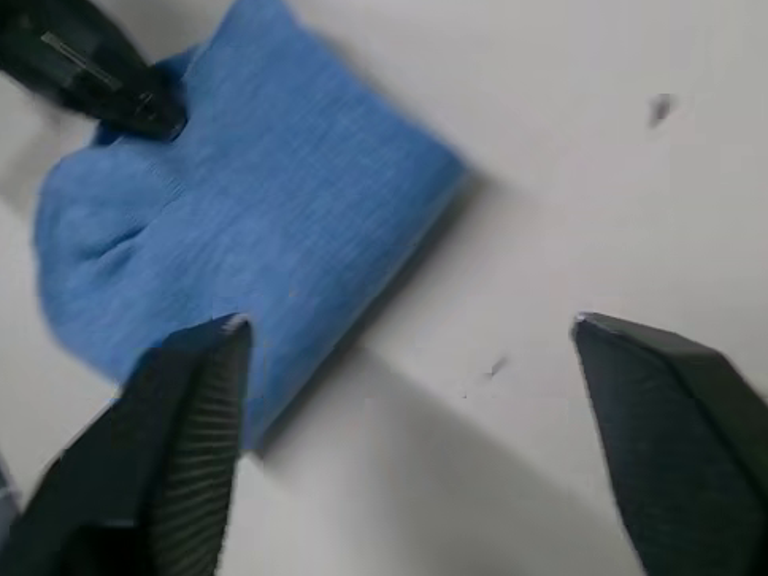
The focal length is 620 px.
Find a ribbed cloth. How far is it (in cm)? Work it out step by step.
Position in the image: (299, 191)
Opposite edges: (101, 371), (347, 70)
Size in pixels = sqrt((347 - 101)^2 + (371 - 70)^2) = 389 px
Real size: about 9.4 cm
Distance = focal length * real size / size in pixels = 620 * 9.4 / 389 = 15.0 cm
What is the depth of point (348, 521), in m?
0.12
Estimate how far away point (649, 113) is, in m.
0.12
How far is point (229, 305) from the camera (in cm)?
14.2
